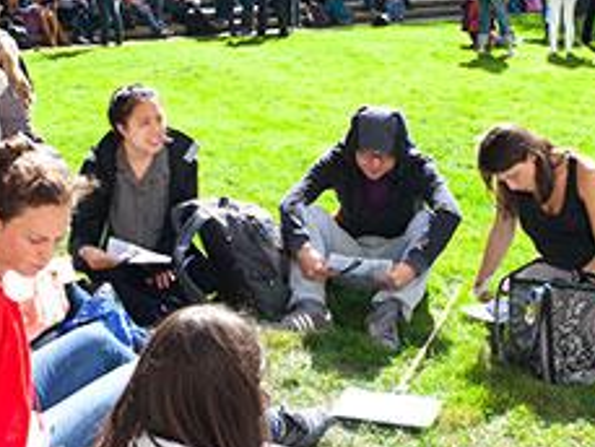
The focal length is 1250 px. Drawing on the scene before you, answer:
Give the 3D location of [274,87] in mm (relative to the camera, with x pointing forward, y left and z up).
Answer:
(12783, 240, 1400)

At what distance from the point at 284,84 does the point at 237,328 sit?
34.9ft

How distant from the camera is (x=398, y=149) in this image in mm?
6160

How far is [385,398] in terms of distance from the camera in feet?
16.2

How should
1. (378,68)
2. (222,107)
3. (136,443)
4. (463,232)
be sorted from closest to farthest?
1. (136,443)
2. (463,232)
3. (222,107)
4. (378,68)

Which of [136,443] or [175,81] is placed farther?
[175,81]

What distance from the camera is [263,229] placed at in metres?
6.05

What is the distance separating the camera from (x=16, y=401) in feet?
11.3

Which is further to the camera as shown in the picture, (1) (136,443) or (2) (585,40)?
(2) (585,40)

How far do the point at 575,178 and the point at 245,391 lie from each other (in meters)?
3.40

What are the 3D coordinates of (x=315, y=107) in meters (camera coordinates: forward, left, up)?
(11.66, -0.17, 1.08)

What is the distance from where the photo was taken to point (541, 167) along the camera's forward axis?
543 cm

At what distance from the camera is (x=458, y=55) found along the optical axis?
1581 cm

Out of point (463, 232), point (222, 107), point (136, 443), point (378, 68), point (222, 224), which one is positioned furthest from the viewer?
point (378, 68)

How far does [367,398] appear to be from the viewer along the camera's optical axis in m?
4.95

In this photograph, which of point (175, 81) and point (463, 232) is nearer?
point (463, 232)

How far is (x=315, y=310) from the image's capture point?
5.89 meters

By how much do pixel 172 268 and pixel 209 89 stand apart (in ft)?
22.4

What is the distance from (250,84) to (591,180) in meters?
7.74

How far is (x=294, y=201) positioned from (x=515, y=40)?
38.9 feet

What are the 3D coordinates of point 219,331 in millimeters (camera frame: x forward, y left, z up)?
(2430, 150, -207)

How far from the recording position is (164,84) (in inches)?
513

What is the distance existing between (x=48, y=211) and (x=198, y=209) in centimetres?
271
